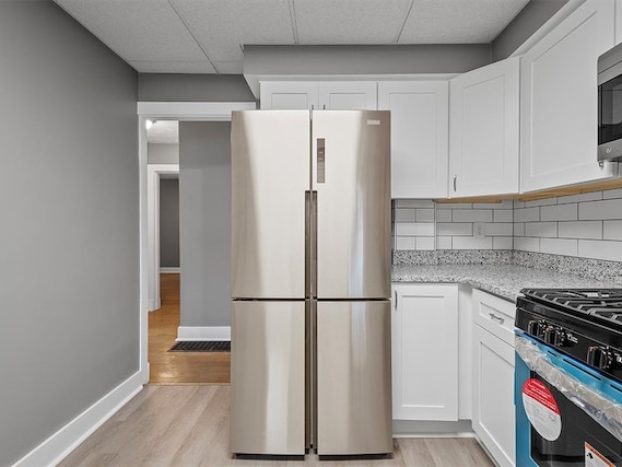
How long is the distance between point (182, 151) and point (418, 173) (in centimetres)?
269

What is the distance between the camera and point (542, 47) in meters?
2.06

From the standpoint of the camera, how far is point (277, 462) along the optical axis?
222 cm

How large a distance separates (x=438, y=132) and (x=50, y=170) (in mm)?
2185

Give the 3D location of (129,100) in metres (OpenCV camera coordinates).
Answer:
(-1.30, -0.95, 3.12)

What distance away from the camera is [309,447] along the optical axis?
226 cm

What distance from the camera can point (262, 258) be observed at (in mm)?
2189

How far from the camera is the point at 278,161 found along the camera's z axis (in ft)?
7.15

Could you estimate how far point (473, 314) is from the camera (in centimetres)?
227

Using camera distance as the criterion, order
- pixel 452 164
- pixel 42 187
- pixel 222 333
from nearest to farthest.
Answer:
1. pixel 42 187
2. pixel 452 164
3. pixel 222 333

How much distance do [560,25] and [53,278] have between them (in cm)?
268

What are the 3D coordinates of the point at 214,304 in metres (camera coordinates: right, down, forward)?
(-0.98, 0.73, 4.46)

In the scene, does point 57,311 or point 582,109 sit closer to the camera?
point 582,109

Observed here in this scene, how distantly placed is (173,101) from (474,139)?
2169mm

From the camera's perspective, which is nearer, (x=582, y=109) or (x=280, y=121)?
(x=582, y=109)

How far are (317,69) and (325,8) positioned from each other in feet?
1.58

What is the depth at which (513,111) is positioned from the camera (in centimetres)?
231

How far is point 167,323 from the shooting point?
17.6 feet

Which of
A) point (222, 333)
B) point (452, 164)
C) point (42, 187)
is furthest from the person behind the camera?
point (222, 333)

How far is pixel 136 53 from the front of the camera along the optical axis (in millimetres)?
2867

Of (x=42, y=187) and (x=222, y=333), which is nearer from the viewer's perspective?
(x=42, y=187)

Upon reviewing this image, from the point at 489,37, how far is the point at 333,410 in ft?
7.61

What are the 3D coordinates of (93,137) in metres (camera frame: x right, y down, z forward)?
(-1.31, -0.58, 2.62)
